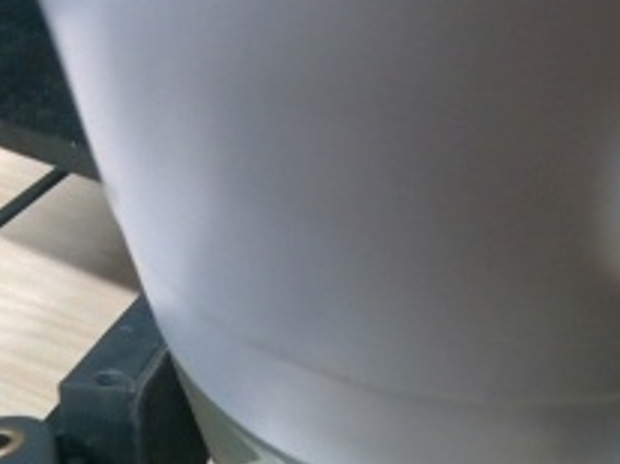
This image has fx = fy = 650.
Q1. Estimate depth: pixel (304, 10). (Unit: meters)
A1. It's 0.036 m away.

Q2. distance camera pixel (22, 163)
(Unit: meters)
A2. Roughly 0.511 m from the viewpoint.

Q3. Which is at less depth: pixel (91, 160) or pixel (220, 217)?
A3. Pixel (220, 217) is closer to the camera.

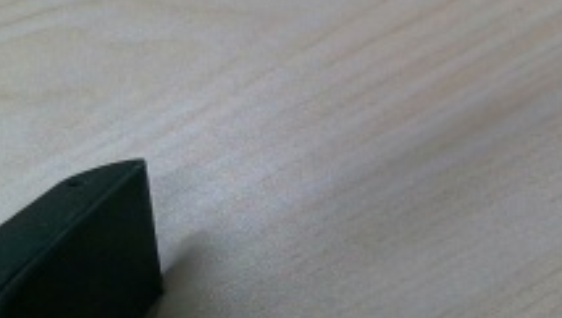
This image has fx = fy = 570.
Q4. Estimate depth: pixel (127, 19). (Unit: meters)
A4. It's 0.168 m away.

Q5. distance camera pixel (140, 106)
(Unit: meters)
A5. Roughly 0.155 m from the viewpoint.

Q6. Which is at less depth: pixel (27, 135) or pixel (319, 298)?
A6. Pixel (319, 298) is closer to the camera.

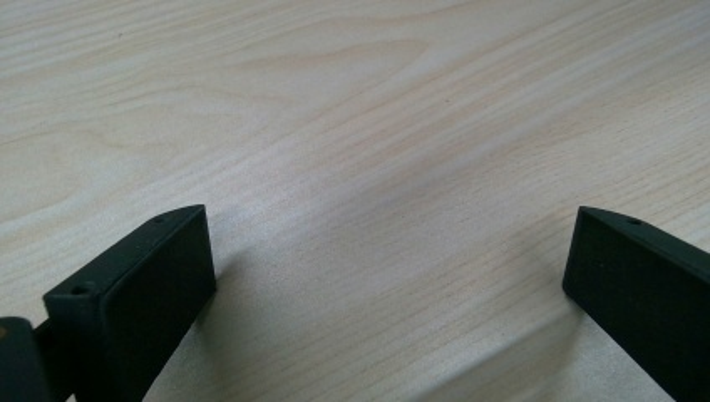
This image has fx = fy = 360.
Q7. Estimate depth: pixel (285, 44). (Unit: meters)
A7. It's 0.176 m away.

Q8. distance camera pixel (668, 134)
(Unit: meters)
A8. Roughly 0.154 m from the viewpoint.

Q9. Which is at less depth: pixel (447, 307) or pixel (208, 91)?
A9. Pixel (447, 307) is closer to the camera.

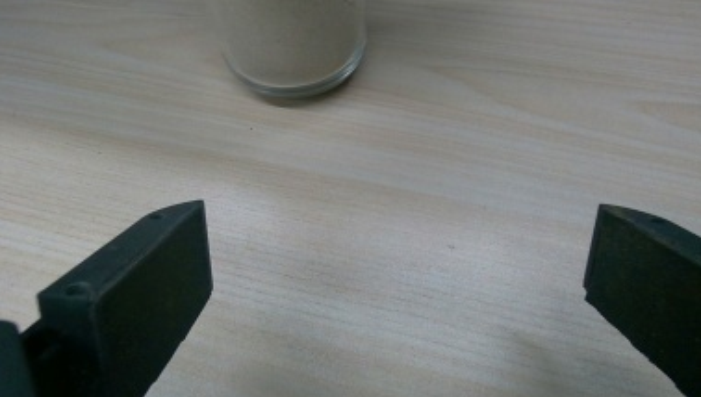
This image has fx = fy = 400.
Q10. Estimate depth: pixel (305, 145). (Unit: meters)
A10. It's 0.225 m away.

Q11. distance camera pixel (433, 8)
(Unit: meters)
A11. Roughly 0.290 m from the viewpoint.

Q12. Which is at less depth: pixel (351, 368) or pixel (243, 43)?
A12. Pixel (351, 368) is closer to the camera.

